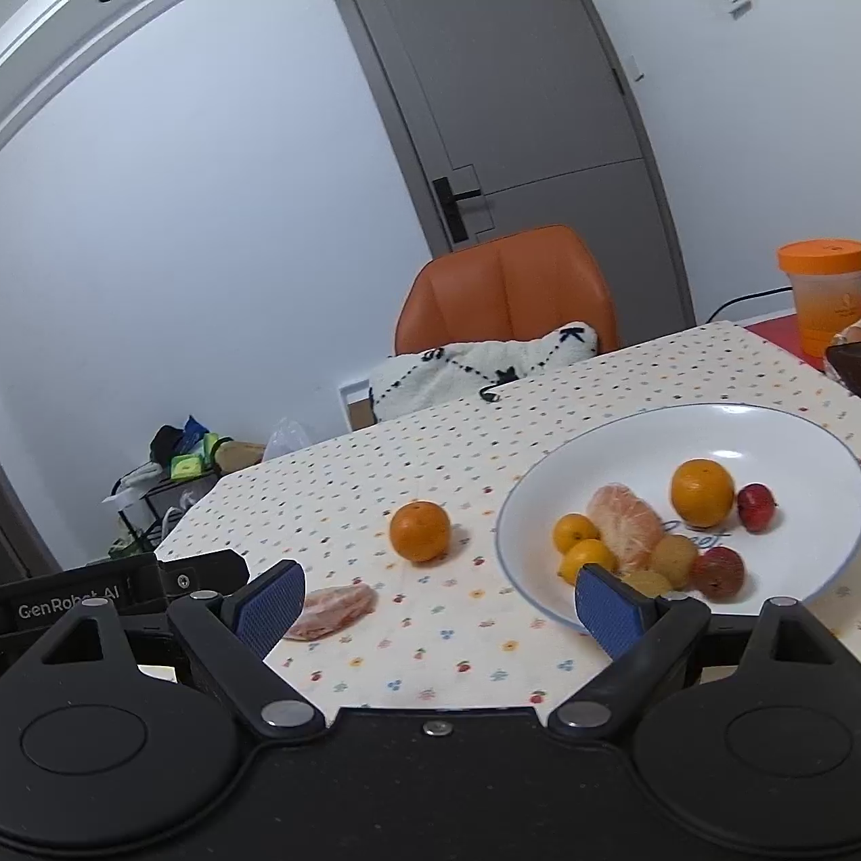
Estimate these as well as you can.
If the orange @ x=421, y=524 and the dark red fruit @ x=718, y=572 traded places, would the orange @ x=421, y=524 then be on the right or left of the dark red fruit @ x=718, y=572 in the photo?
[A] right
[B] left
A
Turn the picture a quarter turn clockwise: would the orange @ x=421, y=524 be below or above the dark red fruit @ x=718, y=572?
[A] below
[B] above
B
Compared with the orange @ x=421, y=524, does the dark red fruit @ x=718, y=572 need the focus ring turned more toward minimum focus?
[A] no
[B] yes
B
